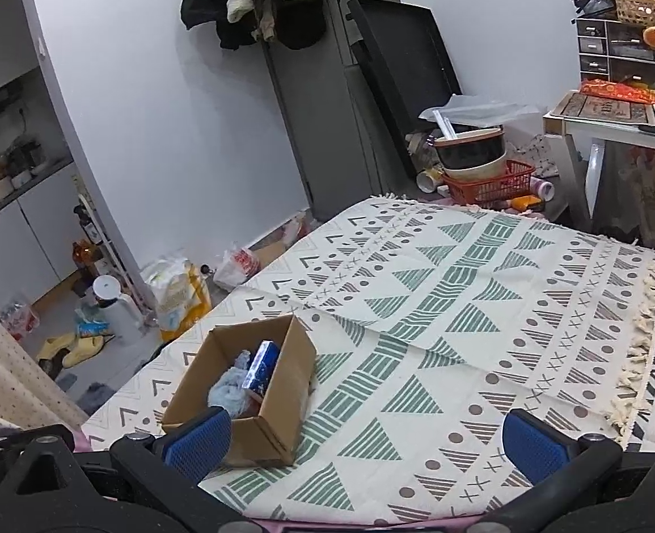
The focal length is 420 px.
Operator: camera to the spot at (x=351, y=194) distance pls
Round it.
Robot: That's 1.9 m.
Operator: Hey, which is nearer the camera, the spot at (x=75, y=201) or the spot at (x=143, y=300)?
Robot: The spot at (x=143, y=300), it seems.
Operator: Would you say the spot at (x=127, y=483) sits under 0.03 m away from the camera?
Robot: No
